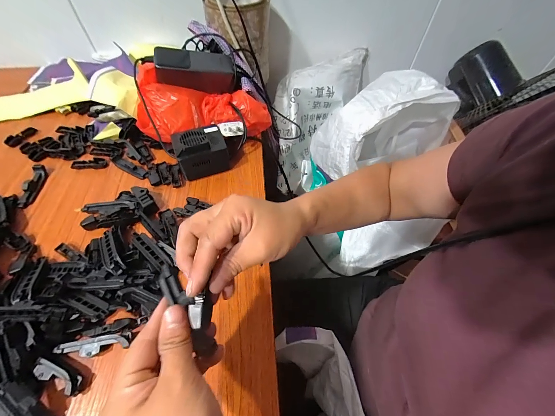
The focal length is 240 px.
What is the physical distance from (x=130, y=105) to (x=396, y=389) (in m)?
0.558

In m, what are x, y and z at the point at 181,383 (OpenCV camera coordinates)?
(-0.058, 0.105, 0.147)

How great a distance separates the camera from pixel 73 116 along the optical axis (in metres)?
0.488

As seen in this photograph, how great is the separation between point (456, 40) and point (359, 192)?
64.7 centimetres

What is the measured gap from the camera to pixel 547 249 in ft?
0.520

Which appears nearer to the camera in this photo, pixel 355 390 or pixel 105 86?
pixel 355 390

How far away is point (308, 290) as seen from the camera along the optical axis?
0.479 metres

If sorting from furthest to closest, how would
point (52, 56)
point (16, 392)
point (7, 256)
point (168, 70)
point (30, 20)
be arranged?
point (52, 56) → point (30, 20) → point (168, 70) → point (7, 256) → point (16, 392)

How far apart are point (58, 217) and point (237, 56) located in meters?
0.416

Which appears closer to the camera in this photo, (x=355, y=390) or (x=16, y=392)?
(x=16, y=392)

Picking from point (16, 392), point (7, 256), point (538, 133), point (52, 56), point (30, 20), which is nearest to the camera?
point (538, 133)

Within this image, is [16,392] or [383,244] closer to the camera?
[16,392]

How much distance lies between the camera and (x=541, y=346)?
0.147 meters

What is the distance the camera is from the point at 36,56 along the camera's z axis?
583mm

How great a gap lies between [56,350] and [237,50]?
52.5 centimetres

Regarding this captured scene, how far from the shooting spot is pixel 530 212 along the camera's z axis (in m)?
0.172

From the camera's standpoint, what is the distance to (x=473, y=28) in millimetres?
616

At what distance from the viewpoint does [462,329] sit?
0.186 m

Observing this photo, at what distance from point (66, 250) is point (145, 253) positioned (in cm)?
12.0

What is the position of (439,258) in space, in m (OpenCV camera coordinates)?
(0.152, 0.047, 0.229)

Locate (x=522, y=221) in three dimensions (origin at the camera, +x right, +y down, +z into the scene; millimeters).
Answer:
(175, 10, 175)

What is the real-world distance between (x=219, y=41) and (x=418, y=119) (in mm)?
442

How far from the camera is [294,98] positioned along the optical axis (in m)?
0.570
